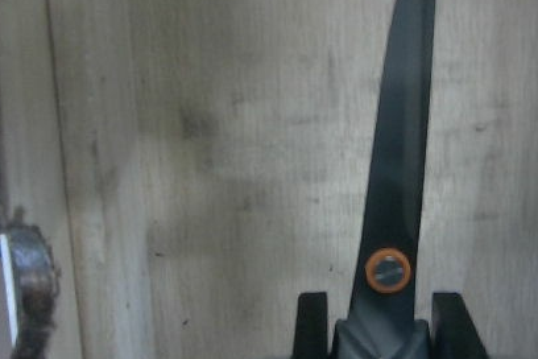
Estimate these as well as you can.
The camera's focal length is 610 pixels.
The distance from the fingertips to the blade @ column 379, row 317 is 2.3 centimetres.
